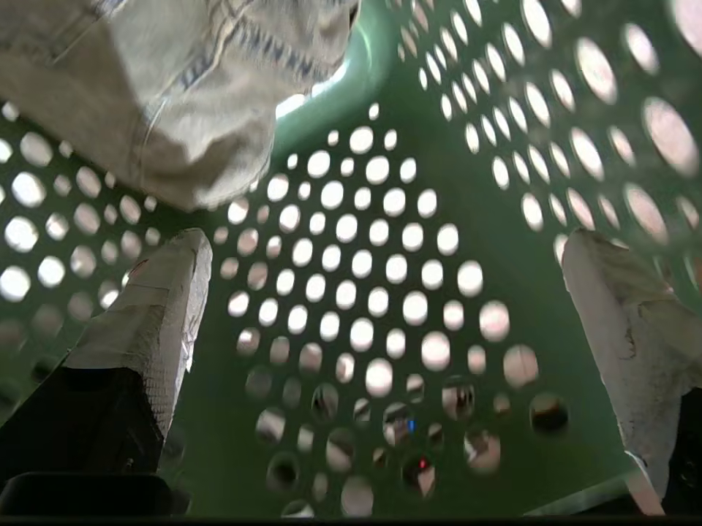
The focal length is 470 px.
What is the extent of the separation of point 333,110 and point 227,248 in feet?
0.430

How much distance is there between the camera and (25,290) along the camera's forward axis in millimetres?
239

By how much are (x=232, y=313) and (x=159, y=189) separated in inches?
4.05

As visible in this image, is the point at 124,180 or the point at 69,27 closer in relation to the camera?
the point at 69,27

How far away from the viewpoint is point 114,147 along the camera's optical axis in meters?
0.297

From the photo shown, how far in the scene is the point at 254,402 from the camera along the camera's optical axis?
0.991 feet

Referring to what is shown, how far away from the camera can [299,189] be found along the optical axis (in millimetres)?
359

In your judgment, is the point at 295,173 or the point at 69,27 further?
the point at 295,173

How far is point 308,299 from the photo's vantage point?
327mm

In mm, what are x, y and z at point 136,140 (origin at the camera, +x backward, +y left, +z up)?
(-296, 136, 78)

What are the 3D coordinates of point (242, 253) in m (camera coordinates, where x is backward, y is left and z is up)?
(-0.355, 0.082, 0.008)

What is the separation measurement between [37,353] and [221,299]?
128mm

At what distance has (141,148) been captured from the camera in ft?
0.993

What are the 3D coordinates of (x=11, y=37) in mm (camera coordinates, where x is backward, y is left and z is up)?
(-232, 170, 113)

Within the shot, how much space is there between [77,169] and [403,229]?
212mm

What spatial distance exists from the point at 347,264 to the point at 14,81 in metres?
0.218

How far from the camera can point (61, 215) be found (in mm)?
273

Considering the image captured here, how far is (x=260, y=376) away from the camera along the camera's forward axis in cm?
31.2

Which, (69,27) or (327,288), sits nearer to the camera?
(69,27)

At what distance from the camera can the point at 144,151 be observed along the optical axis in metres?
0.305

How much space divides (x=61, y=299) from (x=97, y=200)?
76 mm
